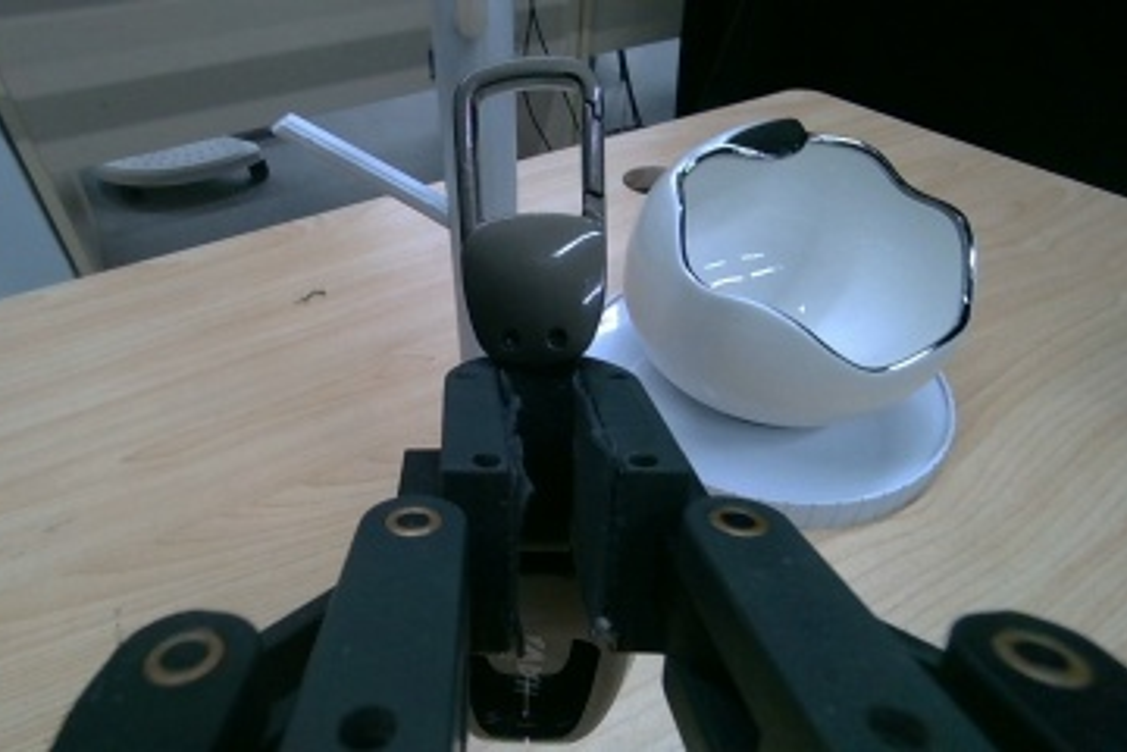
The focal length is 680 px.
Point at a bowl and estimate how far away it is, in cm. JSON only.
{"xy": [806, 299], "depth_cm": 32.8}
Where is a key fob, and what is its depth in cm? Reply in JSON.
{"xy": [533, 289], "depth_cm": 11.0}
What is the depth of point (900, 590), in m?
0.249
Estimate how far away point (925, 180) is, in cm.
49.0
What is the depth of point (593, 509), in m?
0.088
